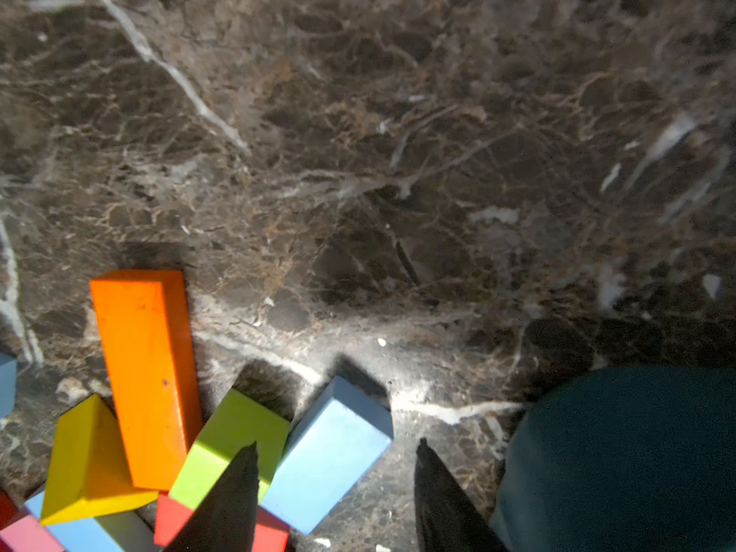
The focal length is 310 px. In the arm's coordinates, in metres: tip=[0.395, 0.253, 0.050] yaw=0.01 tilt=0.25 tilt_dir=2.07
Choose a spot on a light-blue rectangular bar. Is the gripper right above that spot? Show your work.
Light-blue rectangular bar: at (327, 471)
Going straight down, the gripper lands at: (341, 417)
Error right in the picture ~ -0.005 m
Error up in the picture ~ -0.024 m
Picture right, in the arm's axes = (cos(yaw), sin(yaw)) = (cos(0.01), sin(0.01)) = (1.000, 0.010)
Picture up, in the arm's axes = (-sin(yaw), cos(yaw)) = (-0.010, 1.000)
Move = error right * picture right + error up * picture up = -0.005 * (1.000, 0.010) + (-0.024) * (-0.010, 1.000) = (-0.005, -0.024) m
Goal = tip + move = (0.395, 0.253) + (-0.005, -0.024) = (0.390, 0.229) m
Distance to move = sqrt((-0.005)**2 + (-0.024)**2) = 0.025 m
Lined up (within 0.02 m)? 0.025 >= 0.02, so no
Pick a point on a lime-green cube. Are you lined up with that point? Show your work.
Lime-green cube: at (230, 440)
Going straight down, the gripper lands at: (341, 417)
Error right in the picture ~ -0.041 m
Error up in the picture ~ -0.009 m
Picture right, in the arm's axes = (cos(yaw), sin(yaw)) = (cos(0.01), sin(0.01)) = (1.000, 0.010)
Picture up, in the arm's axes = (-sin(yaw), cos(yaw)) = (-0.010, 1.000)
Move = error right * picture right + error up * picture up = -0.041 * (1.000, 0.010) + (-0.009) * (-0.010, 1.000) = (-0.041, -0.009) m
Goal = tip + move = (0.395, 0.253) + (-0.041, -0.009) = (0.354, 0.244) m
Distance to move = sqrt((-0.041)**2 + (-0.009)**2) = 0.042 m
Lined up (within 0.02 m)? 0.042 >= 0.02, so no
